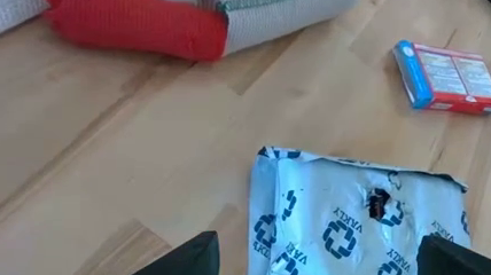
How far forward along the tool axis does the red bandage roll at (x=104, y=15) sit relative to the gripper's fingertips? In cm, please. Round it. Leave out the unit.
18
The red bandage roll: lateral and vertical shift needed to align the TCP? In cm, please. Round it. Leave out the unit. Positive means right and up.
-13, 8
